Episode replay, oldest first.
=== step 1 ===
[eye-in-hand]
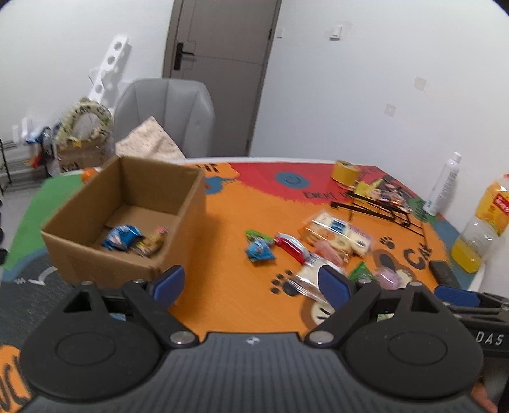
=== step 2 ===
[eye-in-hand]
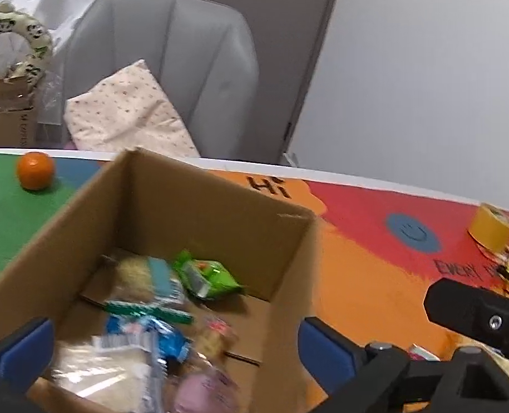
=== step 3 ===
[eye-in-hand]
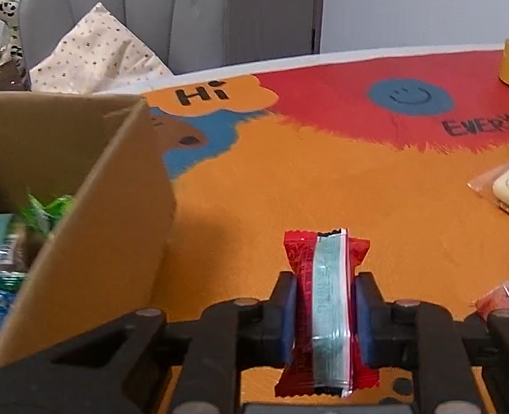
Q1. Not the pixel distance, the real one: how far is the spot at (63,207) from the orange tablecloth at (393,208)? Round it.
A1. 23 centimeters.

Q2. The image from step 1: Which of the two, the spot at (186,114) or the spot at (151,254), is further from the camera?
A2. The spot at (186,114).

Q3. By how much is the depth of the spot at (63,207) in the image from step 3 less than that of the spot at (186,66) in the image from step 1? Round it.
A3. 134 centimeters.

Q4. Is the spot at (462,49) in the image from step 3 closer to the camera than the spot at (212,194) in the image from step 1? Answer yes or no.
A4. No.

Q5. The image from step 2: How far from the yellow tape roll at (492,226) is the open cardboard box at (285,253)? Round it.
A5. 47 centimeters.

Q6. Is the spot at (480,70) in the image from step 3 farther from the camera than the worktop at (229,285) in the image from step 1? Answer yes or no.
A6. Yes.

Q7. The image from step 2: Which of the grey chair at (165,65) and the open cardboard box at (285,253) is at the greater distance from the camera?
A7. The grey chair.

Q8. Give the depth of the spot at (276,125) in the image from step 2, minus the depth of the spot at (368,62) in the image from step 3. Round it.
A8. 172 centimeters.

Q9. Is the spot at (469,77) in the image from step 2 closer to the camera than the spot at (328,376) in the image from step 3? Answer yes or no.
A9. No.

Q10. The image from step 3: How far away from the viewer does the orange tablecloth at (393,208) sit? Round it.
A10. 31 centimeters.

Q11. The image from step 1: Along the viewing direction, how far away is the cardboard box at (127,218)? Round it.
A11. 37 centimeters.

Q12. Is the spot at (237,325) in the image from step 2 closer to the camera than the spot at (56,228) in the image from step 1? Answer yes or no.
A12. No.

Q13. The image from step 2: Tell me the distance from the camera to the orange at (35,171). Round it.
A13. 38 centimeters.

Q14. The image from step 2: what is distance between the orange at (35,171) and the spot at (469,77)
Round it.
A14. 125 centimeters.

